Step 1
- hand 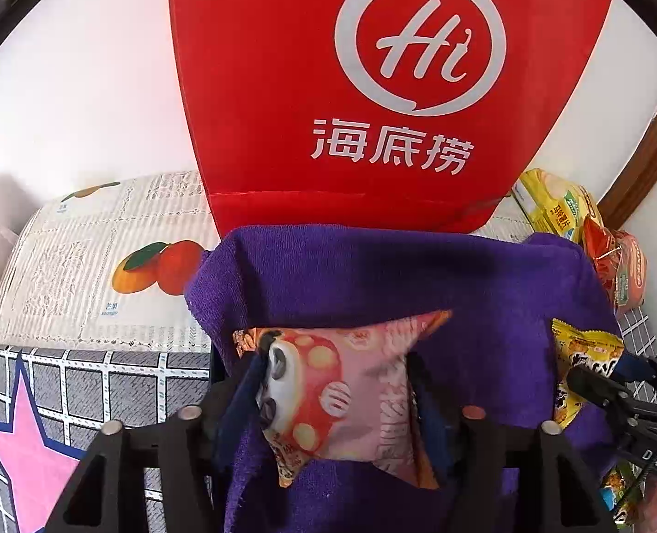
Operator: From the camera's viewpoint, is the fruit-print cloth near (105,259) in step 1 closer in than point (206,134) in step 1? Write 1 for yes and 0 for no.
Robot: 0
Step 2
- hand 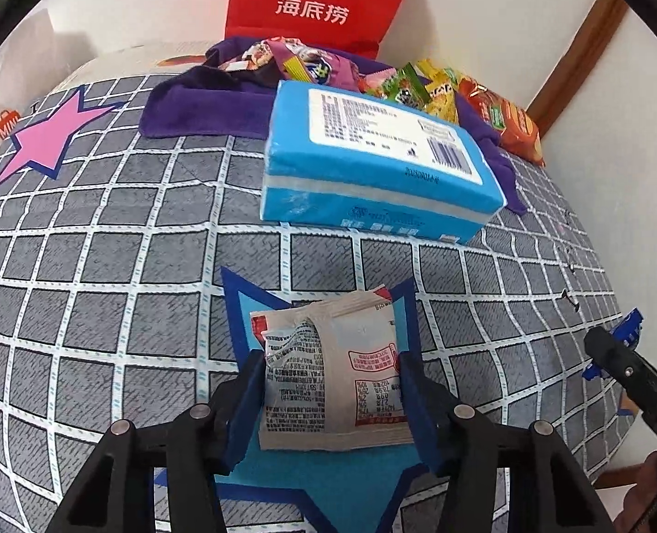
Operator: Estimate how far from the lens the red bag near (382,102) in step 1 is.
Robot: Roughly 12.1 centimeters from the viewpoint.
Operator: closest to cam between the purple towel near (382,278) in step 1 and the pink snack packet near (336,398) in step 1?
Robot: The pink snack packet is the nearer one.
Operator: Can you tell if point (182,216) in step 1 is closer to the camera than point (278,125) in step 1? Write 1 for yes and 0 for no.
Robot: 0
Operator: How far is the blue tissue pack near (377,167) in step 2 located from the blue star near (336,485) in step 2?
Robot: The distance is about 15.3 centimeters.
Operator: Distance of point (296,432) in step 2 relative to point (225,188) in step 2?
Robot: ~14.7 centimeters
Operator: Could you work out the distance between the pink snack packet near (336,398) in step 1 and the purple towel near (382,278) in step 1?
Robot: About 10.6 centimeters.
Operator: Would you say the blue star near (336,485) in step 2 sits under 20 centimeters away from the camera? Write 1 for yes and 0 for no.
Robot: 1
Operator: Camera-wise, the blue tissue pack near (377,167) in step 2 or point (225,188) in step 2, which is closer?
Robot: Looks like the blue tissue pack near (377,167) in step 2.
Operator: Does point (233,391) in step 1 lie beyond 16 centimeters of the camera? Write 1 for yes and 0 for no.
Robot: 0
